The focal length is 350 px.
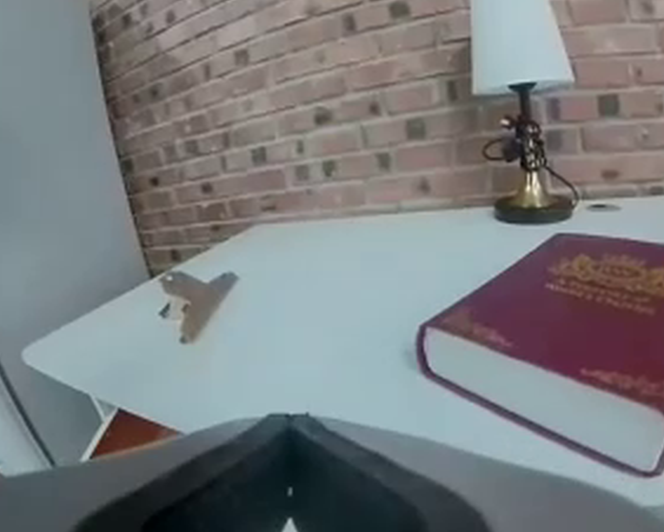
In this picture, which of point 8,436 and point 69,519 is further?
point 8,436

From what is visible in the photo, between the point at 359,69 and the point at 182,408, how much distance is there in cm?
67.0

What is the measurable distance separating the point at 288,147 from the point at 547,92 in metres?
0.54

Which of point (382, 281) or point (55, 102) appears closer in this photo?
point (382, 281)

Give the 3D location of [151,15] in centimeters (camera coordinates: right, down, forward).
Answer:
(-46.6, -66.5, 73.5)

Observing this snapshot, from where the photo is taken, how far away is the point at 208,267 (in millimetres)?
587

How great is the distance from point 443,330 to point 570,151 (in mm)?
587

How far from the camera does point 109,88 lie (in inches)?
34.02

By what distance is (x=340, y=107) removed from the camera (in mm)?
696

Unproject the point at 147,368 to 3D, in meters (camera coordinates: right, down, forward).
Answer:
(-0.173, 0.100, 0.305)

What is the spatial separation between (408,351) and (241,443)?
0.688 feet

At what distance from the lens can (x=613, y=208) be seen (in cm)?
52.5

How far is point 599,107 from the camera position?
1.781 ft

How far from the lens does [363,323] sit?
0.34 metres

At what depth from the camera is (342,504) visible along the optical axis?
84mm

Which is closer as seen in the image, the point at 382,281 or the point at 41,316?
the point at 382,281

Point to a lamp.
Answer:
[523, 88]

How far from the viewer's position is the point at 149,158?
0.91 metres
